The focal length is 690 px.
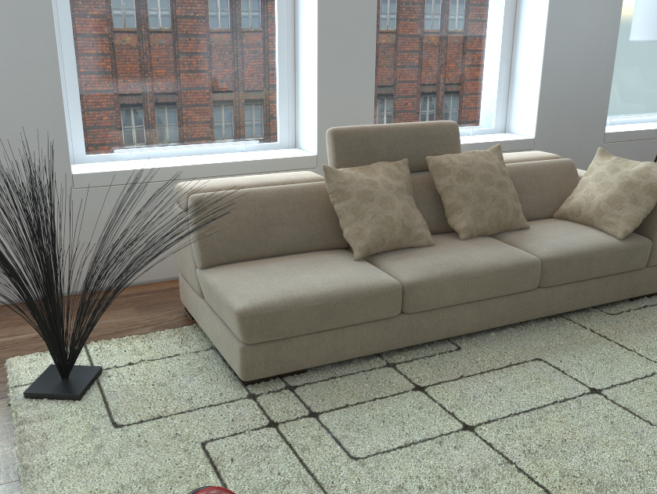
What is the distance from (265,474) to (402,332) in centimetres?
106

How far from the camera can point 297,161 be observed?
4280 mm

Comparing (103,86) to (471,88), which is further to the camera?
(471,88)

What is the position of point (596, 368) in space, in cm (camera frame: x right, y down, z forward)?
(118, 54, 304)

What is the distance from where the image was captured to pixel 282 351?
2.87m

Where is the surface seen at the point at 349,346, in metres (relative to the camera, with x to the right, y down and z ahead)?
(0.09, 0.44, 3.02)

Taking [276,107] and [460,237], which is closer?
[460,237]

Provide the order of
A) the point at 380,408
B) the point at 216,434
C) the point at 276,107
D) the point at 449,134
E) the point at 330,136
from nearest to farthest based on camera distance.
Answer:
the point at 216,434
the point at 380,408
the point at 330,136
the point at 449,134
the point at 276,107

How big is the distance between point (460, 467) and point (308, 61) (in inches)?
109

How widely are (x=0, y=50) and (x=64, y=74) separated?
0.48m

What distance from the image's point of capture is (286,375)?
2.94 metres

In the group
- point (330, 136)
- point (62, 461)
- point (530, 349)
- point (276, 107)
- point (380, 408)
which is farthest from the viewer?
point (276, 107)

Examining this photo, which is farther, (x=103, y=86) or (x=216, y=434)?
(x=103, y=86)

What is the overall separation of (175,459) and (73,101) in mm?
2378

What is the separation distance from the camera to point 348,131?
3.56m

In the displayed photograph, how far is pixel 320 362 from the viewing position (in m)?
2.97

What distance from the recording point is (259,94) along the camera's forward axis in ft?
14.5

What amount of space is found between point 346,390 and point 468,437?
21.7 inches

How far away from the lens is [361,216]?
3331mm

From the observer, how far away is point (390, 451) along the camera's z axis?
2.43m

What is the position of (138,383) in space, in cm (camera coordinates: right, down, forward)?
(-79, 57, 288)

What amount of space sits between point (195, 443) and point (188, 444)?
0.03 meters

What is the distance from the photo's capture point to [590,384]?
2.91 meters
